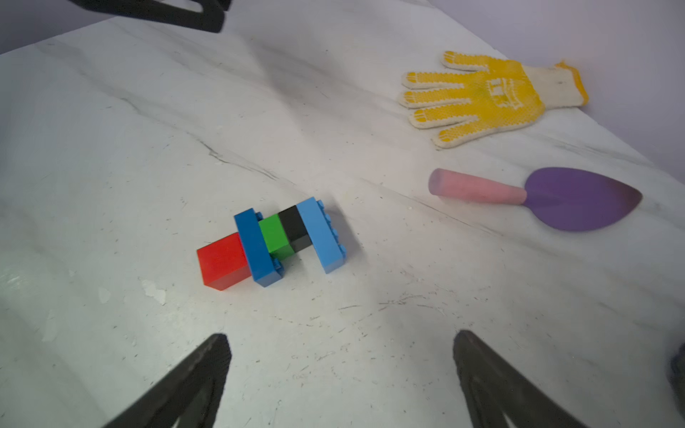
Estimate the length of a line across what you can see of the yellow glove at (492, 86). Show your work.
True size: about 21.6 cm
Edge pixels: (418, 108), (567, 65)
Apparent size = sqrt((567 - 418)^2 + (108 - 65)^2) = 155 px
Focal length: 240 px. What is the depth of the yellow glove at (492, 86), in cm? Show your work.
Depth = focal length * true size / apparent size = 240 * 21.6 / 155 = 33.4 cm
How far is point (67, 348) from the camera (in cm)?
21.4
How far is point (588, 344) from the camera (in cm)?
20.8
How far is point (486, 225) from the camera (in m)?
0.255
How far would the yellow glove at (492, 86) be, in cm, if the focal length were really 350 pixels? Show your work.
Depth = focal length * true size / apparent size = 350 * 21.6 / 155 = 48.8 cm
